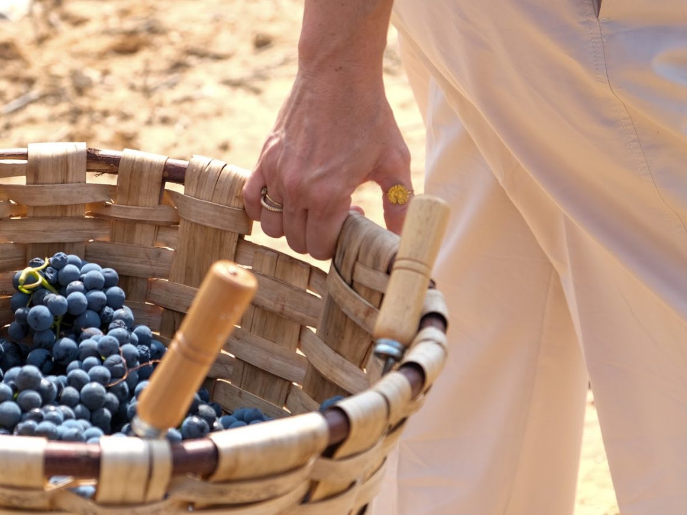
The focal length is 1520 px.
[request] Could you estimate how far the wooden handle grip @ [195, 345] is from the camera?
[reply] About 84.0 cm.
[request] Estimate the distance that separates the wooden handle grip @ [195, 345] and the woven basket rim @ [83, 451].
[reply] About 8.5 cm.
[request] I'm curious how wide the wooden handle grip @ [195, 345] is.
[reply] About 2.5 cm.
